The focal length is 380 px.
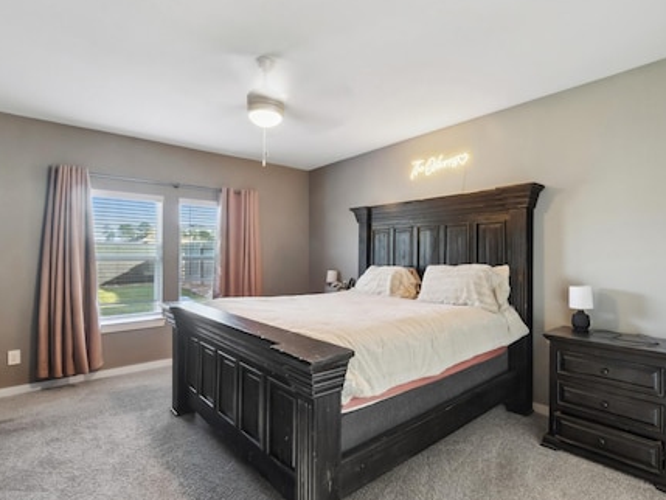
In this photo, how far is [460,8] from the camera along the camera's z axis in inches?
80.2

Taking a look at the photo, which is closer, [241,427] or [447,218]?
[241,427]

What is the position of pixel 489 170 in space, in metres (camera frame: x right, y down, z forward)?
(1.51, -0.76, 3.51)

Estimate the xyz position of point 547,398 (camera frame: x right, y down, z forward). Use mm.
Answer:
(1787, 1230, 2981)

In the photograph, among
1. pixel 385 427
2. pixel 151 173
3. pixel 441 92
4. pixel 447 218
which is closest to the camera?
pixel 385 427

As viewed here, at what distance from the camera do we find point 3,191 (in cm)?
378

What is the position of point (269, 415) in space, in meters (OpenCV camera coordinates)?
(-0.33, 0.89, 2.04)

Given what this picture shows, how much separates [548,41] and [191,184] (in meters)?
3.99

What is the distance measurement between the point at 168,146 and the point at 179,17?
2.66 m

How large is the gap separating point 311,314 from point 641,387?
2139 mm

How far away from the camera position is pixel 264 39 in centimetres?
240

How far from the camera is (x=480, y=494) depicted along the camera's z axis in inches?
80.2

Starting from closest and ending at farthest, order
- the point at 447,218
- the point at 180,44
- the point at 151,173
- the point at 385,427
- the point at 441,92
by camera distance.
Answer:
the point at 385,427 → the point at 180,44 → the point at 441,92 → the point at 447,218 → the point at 151,173

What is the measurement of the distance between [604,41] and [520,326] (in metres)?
2.07

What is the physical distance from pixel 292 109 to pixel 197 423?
2.75 meters

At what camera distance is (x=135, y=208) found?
4551mm

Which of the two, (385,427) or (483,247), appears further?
(483,247)

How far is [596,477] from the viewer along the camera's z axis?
2.14m

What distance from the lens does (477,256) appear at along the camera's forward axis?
3439mm

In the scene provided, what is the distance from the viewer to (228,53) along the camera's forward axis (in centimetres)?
257

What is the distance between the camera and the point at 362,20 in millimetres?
2182

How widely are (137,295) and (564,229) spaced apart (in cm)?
454
